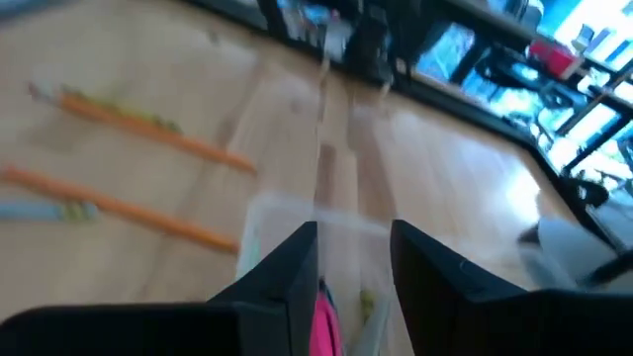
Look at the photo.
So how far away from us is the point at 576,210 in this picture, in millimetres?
Somewhere near 479 millimetres.
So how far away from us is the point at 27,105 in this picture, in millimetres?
Somewhere near 237 millimetres.
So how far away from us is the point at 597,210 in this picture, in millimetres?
Somewhere near 479 millimetres.
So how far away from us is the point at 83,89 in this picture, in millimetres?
Somewhere near 271 millimetres.
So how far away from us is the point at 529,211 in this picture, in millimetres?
Somewhere near 430 millimetres.
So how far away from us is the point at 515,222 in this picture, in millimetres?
Somewhere near 397 millimetres.
